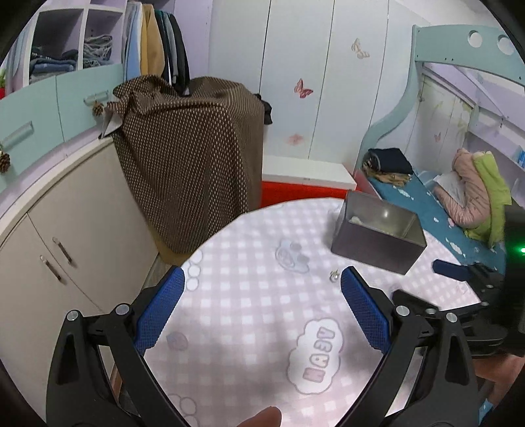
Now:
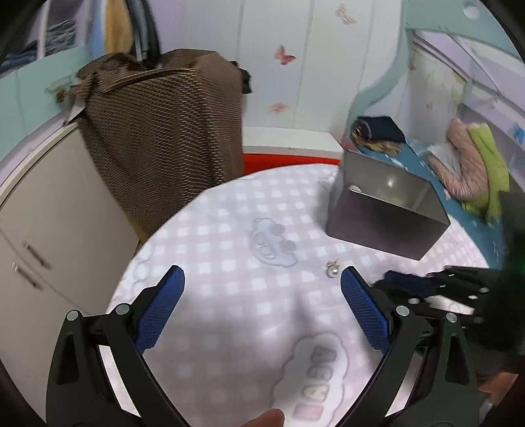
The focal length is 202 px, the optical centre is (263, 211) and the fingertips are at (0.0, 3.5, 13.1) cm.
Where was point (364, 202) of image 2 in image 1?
[360, 231]
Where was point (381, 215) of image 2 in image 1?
[374, 241]
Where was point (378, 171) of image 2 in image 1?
[375, 206]
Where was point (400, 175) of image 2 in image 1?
[392, 209]
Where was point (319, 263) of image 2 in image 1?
[324, 272]
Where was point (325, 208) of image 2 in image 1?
[332, 234]
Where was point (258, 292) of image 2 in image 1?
[282, 288]
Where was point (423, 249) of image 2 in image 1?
[407, 266]
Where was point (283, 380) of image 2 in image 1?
[296, 349]
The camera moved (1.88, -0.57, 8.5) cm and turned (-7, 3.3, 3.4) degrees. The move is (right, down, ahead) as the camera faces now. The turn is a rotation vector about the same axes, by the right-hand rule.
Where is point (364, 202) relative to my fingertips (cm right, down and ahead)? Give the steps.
In image 1: (360, 231)
Lens distortion: too large to triangulate
Depth by eye ~ 17.8 cm
Right of the camera ~ 9.9 cm
Down from the camera ~ -0.9 cm
Offset = (right, down, depth) - fingertips = (9.9, -0.9, 17.8) - (0.0, 3.5, 13.1) = (9.9, -4.4, 4.7) cm
Would closing now pinch that exact spot? no
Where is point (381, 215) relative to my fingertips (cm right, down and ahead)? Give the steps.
In image 1: (374, 241)
Lens distortion: too large to triangulate
Depth by eye ~ 17.9 cm
Right of the camera ~ 12.0 cm
Down from the camera ~ 0.4 cm
Offset = (right, down, depth) - fingertips = (12.0, 0.4, 17.9) - (0.0, 3.5, 13.1) = (12.0, -3.1, 4.8) cm
Would closing now pinch that exact spot? no
